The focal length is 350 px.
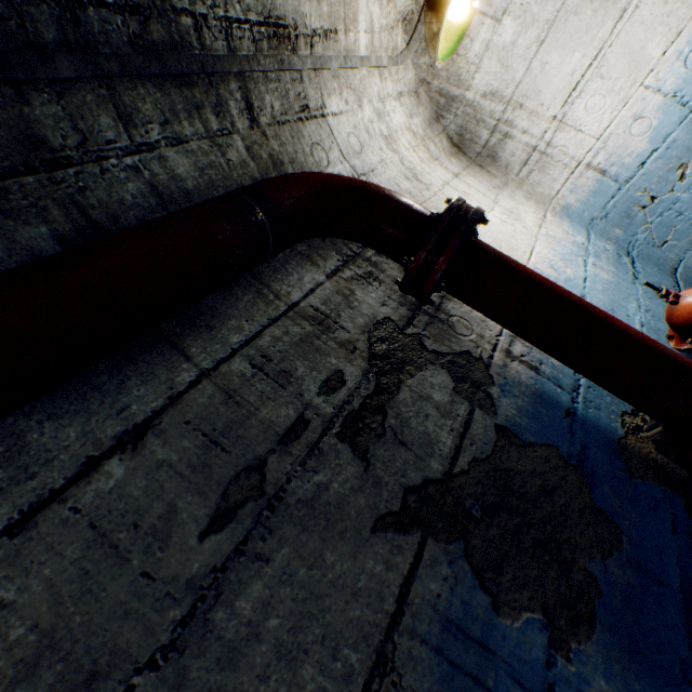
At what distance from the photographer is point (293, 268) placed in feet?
4.08

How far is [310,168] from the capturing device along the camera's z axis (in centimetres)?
155

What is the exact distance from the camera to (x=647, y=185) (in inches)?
95.0

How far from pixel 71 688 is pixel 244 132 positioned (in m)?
1.54

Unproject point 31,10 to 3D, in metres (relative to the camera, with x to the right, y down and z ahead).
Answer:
(-0.72, -0.77, 0.79)

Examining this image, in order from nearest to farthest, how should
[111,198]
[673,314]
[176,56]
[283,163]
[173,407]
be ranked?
[173,407] < [111,198] < [176,56] < [283,163] < [673,314]

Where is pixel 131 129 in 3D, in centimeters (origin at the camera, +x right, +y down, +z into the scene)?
(-62, -62, 100)

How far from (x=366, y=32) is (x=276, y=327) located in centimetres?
187

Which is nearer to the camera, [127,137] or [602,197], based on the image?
[127,137]

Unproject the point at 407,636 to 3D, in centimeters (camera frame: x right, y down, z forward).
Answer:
(12, 57, 68)

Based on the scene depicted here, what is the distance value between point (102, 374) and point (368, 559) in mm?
727

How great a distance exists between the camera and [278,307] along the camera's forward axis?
1120 millimetres

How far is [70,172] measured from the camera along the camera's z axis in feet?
2.90

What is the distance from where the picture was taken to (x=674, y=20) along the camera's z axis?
1973 millimetres

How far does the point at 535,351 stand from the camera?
1406mm

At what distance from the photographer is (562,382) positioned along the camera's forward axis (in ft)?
4.37

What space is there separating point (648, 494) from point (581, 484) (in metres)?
0.26

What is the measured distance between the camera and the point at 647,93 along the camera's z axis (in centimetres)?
218

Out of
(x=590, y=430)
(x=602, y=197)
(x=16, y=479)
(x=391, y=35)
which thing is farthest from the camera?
(x=602, y=197)

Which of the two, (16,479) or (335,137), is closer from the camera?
(16,479)

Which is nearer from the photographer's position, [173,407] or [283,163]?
[173,407]

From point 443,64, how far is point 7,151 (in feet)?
6.84

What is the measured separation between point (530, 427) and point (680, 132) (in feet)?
8.09
